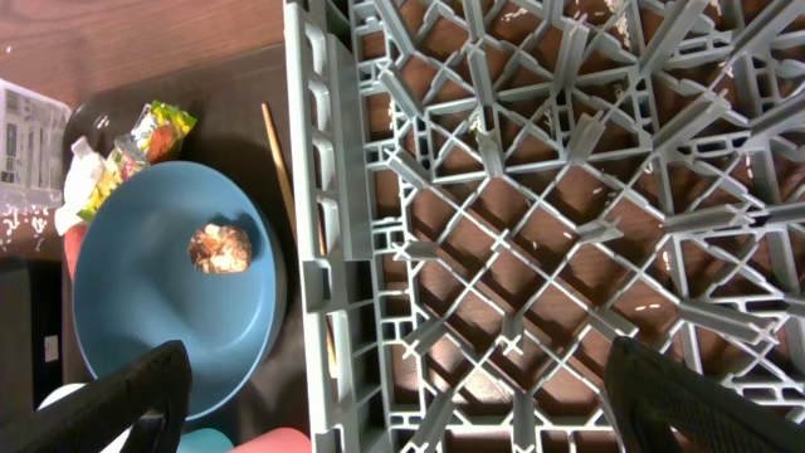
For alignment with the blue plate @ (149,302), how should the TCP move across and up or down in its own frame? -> 232 millimetres to the left, 150 millimetres down
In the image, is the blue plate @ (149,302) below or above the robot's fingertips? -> Above
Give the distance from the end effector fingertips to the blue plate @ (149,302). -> Around 364 millimetres
